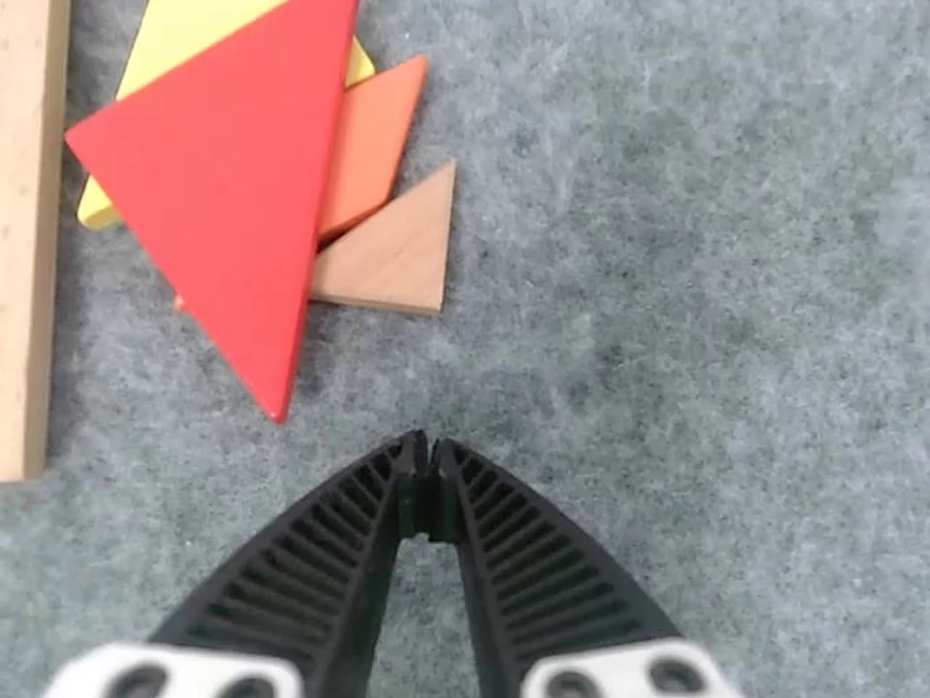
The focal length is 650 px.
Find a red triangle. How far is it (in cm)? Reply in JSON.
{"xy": [211, 159], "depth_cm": 12.4}
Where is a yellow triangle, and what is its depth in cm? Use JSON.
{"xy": [179, 28], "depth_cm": 13.4}
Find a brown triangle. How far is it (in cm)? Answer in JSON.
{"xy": [385, 265], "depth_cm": 13.2}
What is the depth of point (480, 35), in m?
0.15
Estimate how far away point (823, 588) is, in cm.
14.7
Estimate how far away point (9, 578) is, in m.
0.12
